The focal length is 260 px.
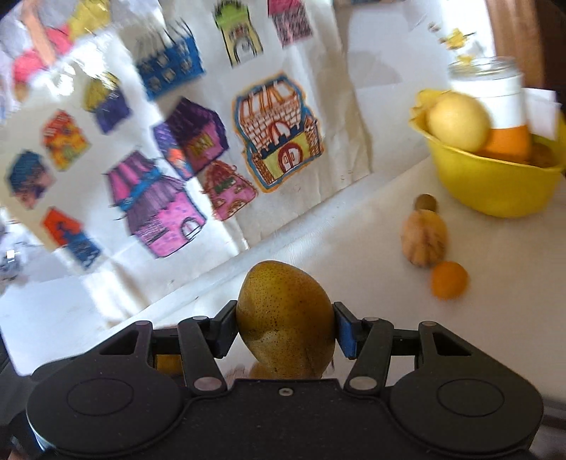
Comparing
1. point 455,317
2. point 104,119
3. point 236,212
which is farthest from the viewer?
point 236,212

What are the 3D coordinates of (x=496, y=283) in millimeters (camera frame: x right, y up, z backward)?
(195, -36, -186)

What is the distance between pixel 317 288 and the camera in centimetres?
12.3

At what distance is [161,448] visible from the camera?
0.111 feet

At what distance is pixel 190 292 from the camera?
30.0 cm

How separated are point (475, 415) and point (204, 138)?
24.6cm

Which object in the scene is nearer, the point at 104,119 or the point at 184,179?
the point at 104,119

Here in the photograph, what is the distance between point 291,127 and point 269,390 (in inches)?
9.27

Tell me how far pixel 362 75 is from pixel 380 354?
0.280 meters

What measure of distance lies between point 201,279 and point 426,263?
0.242 meters

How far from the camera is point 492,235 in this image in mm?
217

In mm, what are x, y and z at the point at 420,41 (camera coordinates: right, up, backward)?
(167, 252, -224)

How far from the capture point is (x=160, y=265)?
261 millimetres

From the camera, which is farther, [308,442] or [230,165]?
[230,165]

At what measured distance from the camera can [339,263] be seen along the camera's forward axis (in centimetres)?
27.4

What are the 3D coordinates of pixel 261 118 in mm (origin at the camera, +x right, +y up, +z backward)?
(-23, 115, -223)

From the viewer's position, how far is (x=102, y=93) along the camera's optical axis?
147mm

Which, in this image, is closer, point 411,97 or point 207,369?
point 207,369

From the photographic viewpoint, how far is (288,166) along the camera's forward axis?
10.18 inches

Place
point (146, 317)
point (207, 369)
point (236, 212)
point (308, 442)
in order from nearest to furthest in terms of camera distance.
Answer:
point (308, 442) → point (207, 369) → point (236, 212) → point (146, 317)

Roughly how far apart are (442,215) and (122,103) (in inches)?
13.13

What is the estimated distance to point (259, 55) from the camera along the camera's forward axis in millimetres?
188
